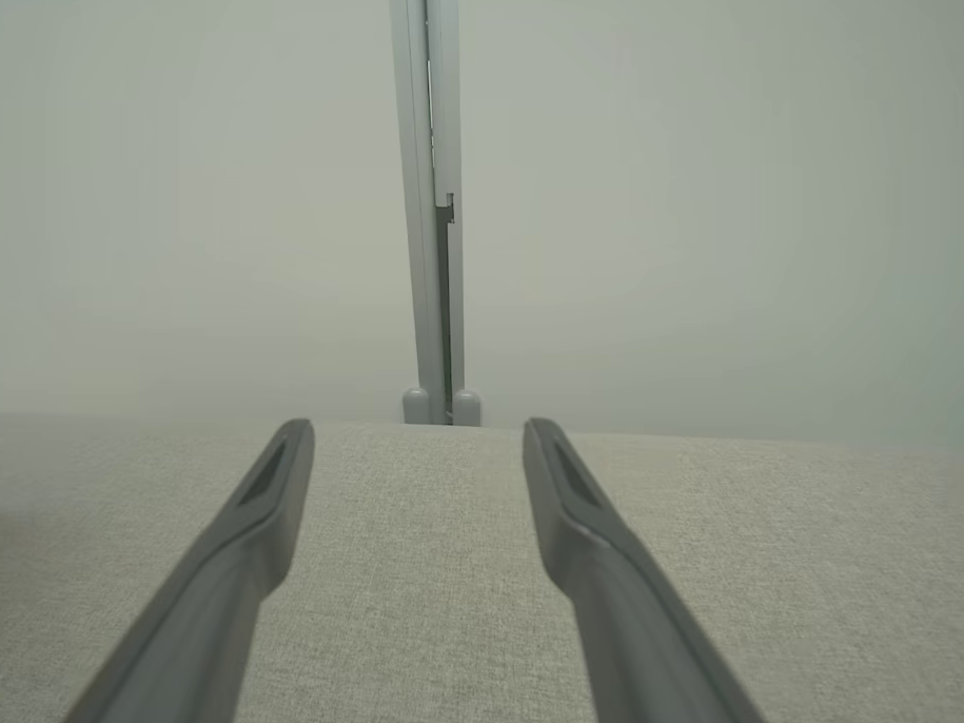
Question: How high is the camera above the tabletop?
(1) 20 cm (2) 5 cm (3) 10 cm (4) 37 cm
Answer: (1) 20 cm

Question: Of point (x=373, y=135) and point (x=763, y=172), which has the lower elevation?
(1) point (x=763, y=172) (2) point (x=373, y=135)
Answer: (1) point (x=763, y=172)

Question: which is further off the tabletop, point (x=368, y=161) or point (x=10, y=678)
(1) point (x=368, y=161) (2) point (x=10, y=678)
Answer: (1) point (x=368, y=161)

